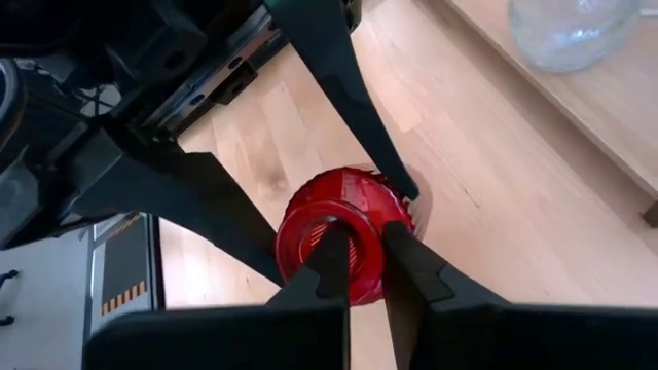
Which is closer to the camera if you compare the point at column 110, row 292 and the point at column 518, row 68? the point at column 518, row 68
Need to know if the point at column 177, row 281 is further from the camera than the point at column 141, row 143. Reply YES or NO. YES
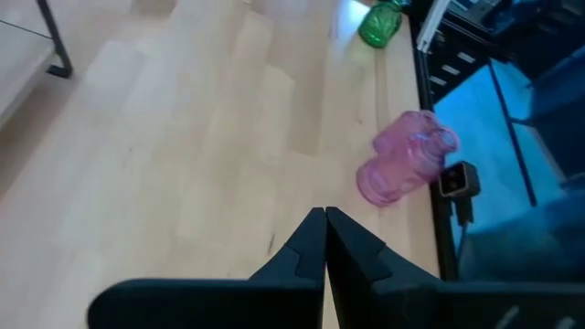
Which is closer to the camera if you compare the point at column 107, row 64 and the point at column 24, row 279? the point at column 24, row 279
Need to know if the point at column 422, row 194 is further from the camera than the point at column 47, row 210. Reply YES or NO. YES
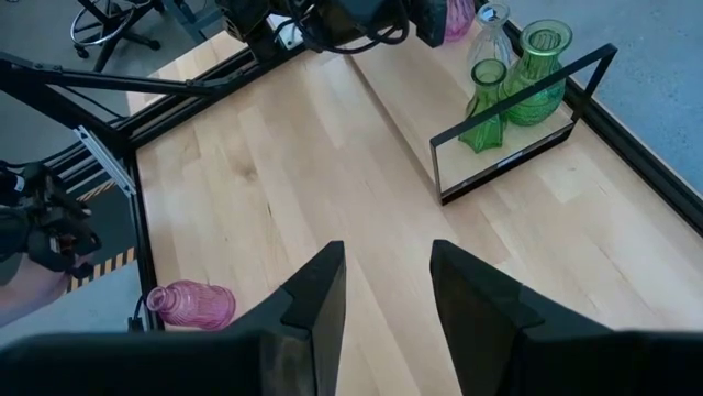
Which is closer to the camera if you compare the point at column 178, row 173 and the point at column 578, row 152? the point at column 578, row 152
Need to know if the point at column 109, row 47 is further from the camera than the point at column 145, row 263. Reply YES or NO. YES
